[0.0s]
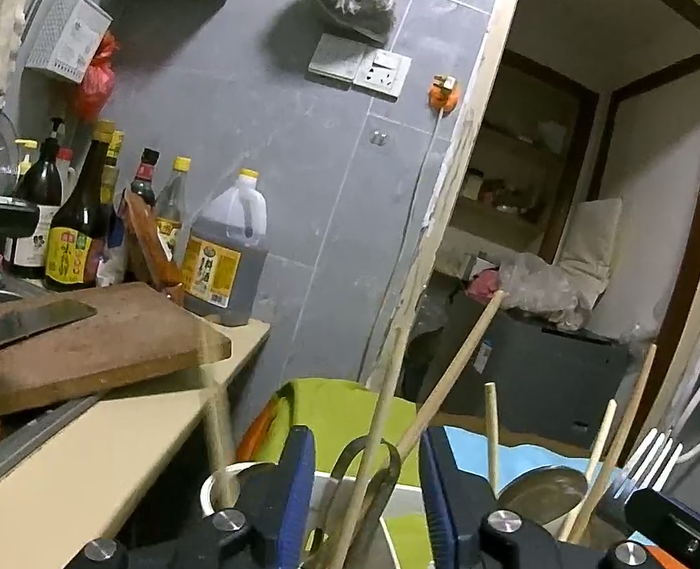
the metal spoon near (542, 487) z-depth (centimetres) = 14.9
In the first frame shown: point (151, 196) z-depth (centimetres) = 71.8
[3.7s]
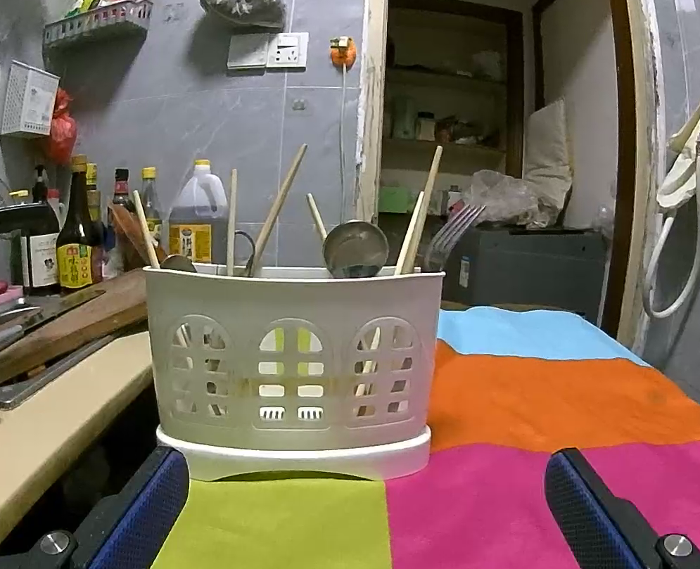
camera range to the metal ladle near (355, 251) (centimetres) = 28.0
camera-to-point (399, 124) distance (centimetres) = 210.0
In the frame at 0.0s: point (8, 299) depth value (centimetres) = 46.3
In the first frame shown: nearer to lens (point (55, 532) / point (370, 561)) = point (370, 561)
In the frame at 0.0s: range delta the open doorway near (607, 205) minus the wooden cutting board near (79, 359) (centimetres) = 120.0
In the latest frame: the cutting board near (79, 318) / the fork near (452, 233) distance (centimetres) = 126.6
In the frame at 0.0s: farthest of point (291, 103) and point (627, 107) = point (627, 107)
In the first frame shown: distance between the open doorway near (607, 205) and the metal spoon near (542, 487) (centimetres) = 175.5
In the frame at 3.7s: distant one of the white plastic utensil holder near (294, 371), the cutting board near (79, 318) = cutting board
